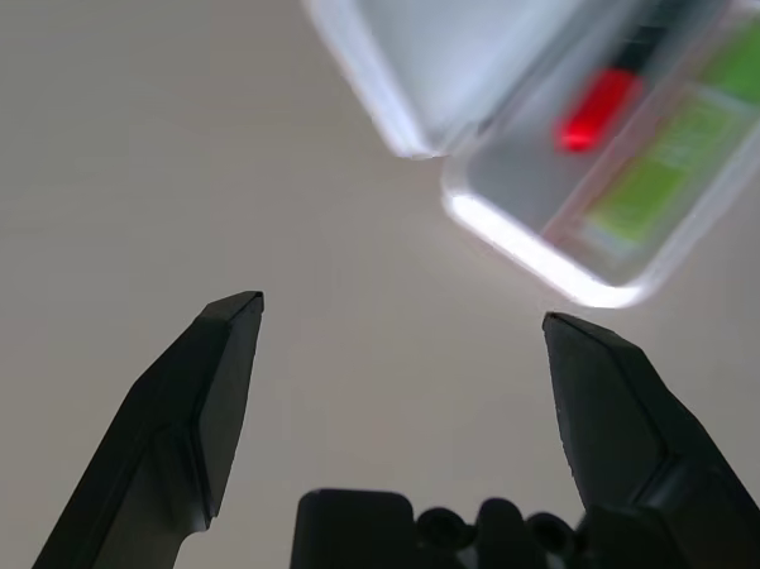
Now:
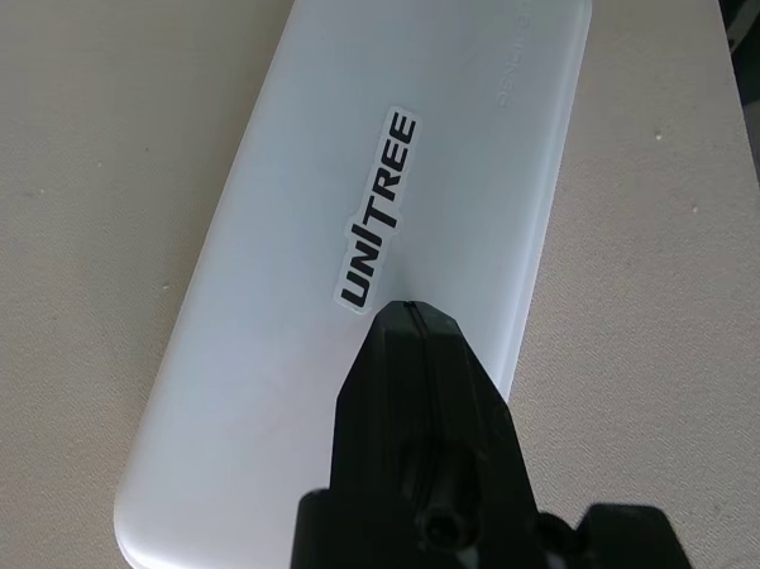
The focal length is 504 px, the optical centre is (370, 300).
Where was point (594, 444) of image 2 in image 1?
out of view
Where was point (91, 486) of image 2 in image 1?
[416, 166]
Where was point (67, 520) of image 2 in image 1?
[395, 181]
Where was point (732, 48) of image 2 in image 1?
out of view
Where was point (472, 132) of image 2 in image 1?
out of view
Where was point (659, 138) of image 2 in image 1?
out of view
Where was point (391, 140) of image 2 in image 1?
out of view
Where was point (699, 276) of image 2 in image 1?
out of view
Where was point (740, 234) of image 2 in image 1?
out of view
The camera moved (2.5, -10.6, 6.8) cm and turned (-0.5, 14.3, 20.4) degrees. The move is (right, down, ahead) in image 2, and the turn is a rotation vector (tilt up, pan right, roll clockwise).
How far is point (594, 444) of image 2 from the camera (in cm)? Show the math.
Same point in image 1: out of view, so can't triangulate
Estimated depth ≈ 13.8 cm
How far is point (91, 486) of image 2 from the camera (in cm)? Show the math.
Same point in image 1: (416, 166)
Lens distortion: small
Corrected for the turn = (416, 166) rotated by (0.5, -14.3, -20.4) degrees = (240, 173)
Disparity in y = 173 - 486 = -313 px
Pixels from centre = 173 - 300 = -127 px
Depth = (focal length · move down - pixels from centre · move ahead) / disparity = (504 · (-10.6) - (-127) · 6.8) / (-313) = (-5342.4 - (-863.6)) / (-313) = -4478.8 / (-313) = 14.3 cm
